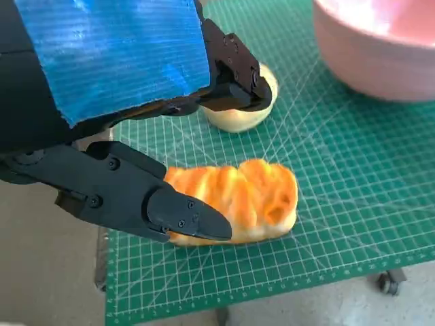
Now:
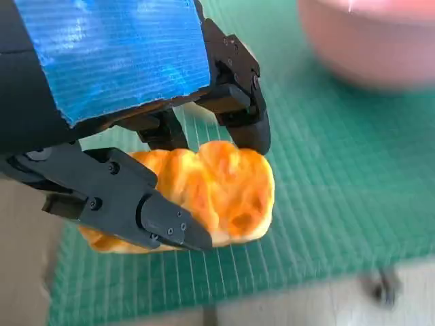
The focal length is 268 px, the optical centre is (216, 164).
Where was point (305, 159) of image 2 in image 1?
[322, 169]
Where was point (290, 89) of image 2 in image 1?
[306, 102]
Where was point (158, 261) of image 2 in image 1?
[196, 262]
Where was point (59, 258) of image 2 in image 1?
[109, 259]
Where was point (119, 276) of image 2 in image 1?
[164, 275]
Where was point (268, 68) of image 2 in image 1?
[285, 80]
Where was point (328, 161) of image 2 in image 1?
[342, 171]
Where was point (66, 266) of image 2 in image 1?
[116, 267]
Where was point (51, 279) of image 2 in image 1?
[104, 278]
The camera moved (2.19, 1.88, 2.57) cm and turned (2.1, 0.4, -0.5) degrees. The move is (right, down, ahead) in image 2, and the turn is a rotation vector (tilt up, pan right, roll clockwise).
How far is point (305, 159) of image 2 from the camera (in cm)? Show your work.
Same point in image 1: (322, 169)
Lens distortion: small
Corrected for the turn = (322, 169) rotated by (-2.1, -0.4, 0.5) degrees = (320, 180)
Parallax in y = 180 - 159 = 21 px
Pixels from centre = 180 - 164 = 16 px
Depth = (focal length * move down - pixels from centre * move ahead) / parallax = (268 * 1.88 - 16 * 2.57) / 21 = (503.84 - 41.12) / 21 = 462.72 / 21 = 22.0 cm
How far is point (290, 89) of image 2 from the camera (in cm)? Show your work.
Same point in image 1: (306, 102)
Lens distortion: small
Corrected for the turn = (306, 102) rotated by (-2.1, -0.4, 0.5) degrees = (304, 113)
Parallax in y = 113 - 89 = 24 px
Pixels from centre = 113 - 164 = -51 px
Depth = (focal length * move down - pixels from centre * move ahead) / parallax = (268 * 1.88 - (-51) * 2.57) / 24 = (503.84 - (-131.07)) / 24 = 634.91 / 24 = 26.5 cm
